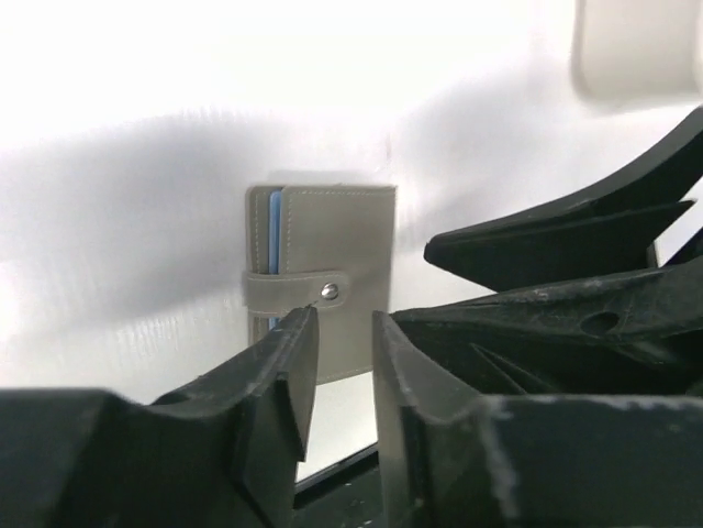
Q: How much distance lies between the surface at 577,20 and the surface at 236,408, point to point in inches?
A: ~13.4 in.
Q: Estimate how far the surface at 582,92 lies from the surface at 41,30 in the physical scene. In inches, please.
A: ~12.8 in.
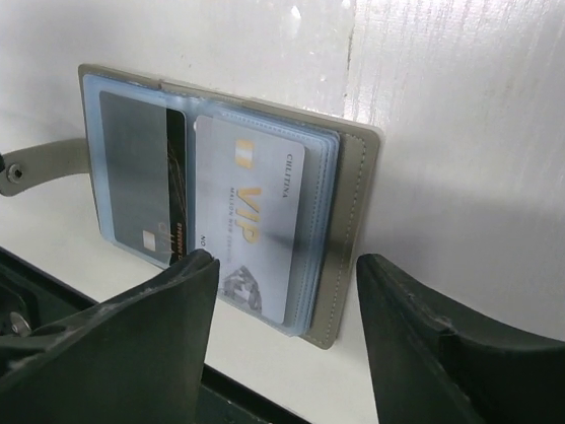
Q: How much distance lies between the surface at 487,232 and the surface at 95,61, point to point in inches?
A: ~7.7 in.
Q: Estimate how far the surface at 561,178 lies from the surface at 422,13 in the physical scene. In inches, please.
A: ~2.7 in.
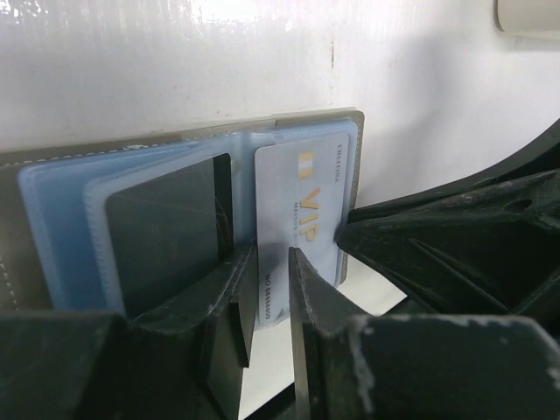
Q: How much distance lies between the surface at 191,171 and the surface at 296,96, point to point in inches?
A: ~2.5 in.
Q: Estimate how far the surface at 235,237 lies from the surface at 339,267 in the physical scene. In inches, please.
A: ~3.2 in.
